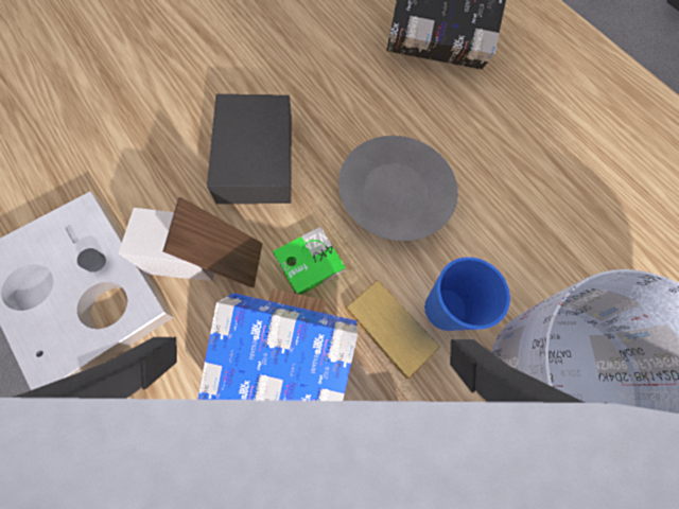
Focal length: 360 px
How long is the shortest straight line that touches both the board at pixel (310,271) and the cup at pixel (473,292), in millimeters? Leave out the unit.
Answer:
94
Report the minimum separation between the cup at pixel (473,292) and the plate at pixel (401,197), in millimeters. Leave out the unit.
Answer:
55
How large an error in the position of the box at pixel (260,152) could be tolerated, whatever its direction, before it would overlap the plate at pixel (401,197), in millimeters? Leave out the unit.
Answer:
57
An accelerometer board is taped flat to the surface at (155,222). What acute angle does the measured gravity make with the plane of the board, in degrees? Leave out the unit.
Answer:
90
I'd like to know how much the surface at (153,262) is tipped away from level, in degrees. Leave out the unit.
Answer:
89
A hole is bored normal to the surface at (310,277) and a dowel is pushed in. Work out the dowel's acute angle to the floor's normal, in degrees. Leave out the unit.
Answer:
1
